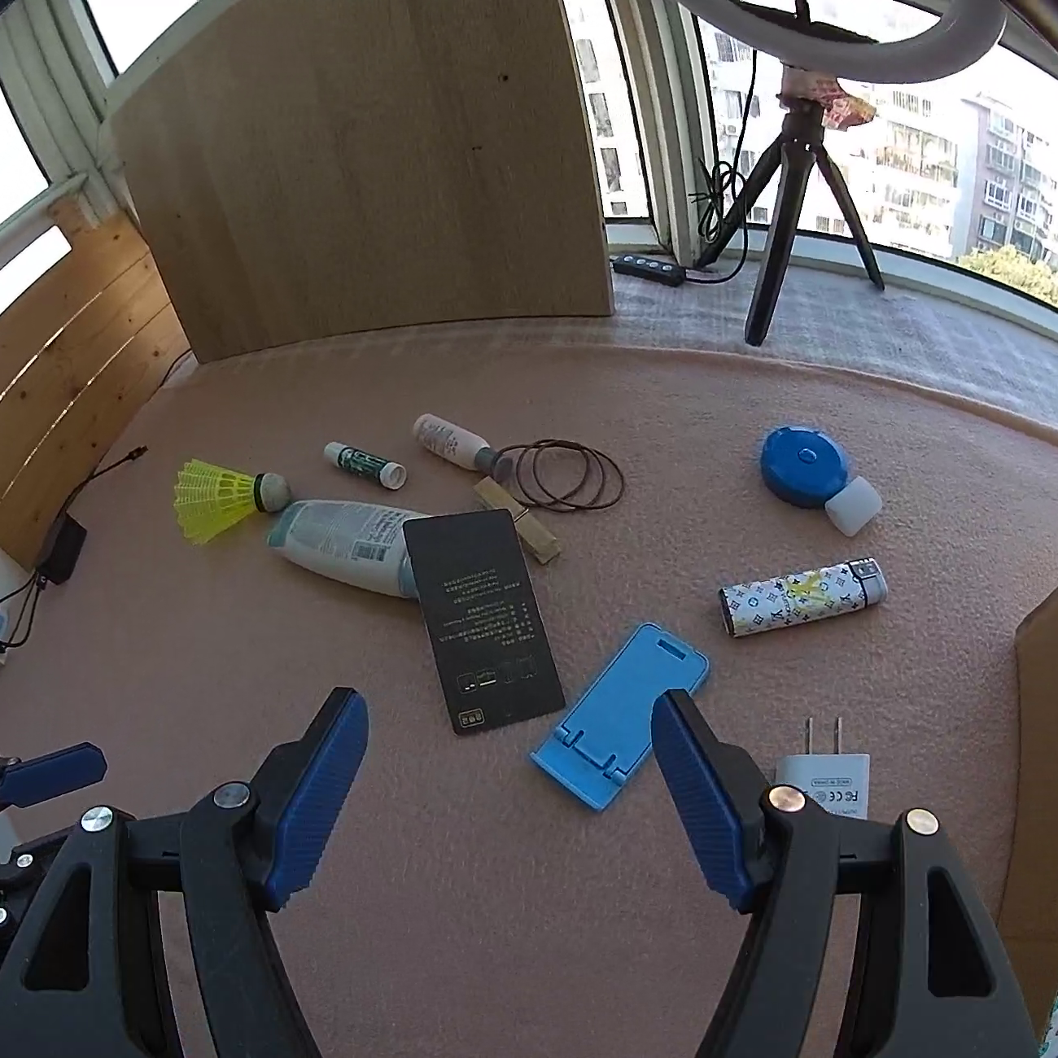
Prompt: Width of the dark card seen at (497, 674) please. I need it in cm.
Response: 4.9 centimetres

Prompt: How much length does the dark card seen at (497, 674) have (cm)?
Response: 9.5 centimetres

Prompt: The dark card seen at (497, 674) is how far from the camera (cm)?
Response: 21.0 centimetres

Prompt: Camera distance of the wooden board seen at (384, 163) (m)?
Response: 0.302 metres

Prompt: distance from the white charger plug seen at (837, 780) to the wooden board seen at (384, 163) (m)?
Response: 0.486 metres

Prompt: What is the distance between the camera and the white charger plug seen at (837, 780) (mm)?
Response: 137 millimetres

